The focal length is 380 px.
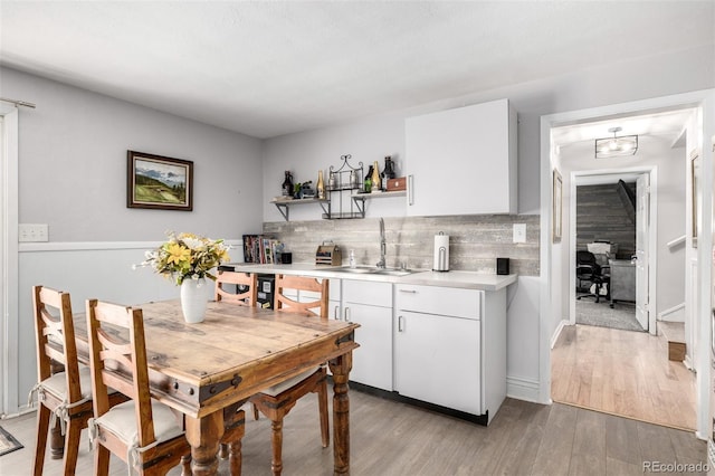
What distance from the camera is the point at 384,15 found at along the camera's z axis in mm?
1933

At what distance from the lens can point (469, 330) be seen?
241 centimetres

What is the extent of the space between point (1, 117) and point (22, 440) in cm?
207

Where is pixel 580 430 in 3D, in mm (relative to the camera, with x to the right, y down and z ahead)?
(1388, 1200, 2359)

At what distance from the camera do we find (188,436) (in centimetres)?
128

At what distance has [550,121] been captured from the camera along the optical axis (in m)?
2.74

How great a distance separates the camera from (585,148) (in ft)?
15.1

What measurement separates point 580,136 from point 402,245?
2488 mm

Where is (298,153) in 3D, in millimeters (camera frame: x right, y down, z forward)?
(-639, -919, 4125)

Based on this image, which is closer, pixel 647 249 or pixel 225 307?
pixel 225 307

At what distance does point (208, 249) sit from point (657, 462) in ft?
8.59

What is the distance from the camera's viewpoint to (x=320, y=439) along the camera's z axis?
2.28 meters

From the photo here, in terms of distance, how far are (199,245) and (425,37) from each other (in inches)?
66.3

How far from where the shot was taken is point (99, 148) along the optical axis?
3021 mm

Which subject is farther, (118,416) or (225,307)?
(225,307)

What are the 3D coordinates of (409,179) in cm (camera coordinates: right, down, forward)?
(41, -46, 300)

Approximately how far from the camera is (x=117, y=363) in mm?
1516

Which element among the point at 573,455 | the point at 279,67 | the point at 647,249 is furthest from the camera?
the point at 647,249

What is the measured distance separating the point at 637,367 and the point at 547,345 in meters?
1.45

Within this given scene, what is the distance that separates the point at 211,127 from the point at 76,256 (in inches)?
68.9

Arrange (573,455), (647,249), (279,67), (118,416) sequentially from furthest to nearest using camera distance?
(647,249) > (279,67) > (573,455) > (118,416)

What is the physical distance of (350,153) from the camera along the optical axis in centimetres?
373

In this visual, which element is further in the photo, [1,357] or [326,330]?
[1,357]
